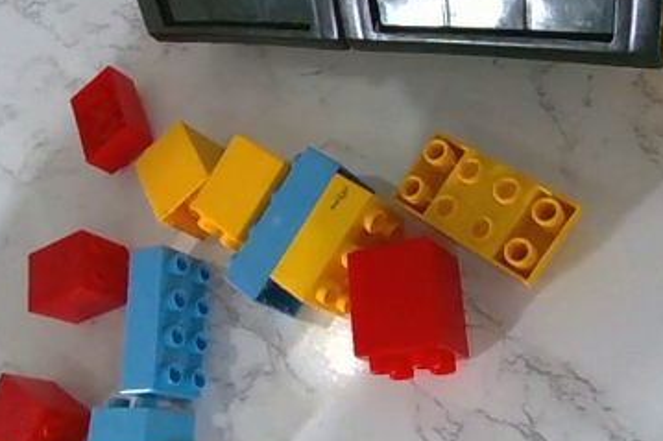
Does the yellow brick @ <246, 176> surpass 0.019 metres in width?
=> yes
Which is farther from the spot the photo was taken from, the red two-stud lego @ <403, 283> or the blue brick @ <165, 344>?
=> Comparing the blue brick @ <165, 344> and the red two-stud lego @ <403, 283>, the more distant object is the blue brick.
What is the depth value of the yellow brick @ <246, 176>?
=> The depth of the yellow brick @ <246, 176> is 0.304 metres.
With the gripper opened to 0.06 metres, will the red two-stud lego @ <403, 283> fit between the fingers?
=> yes
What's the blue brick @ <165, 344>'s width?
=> The width of the blue brick @ <165, 344> is 0.034 metres.
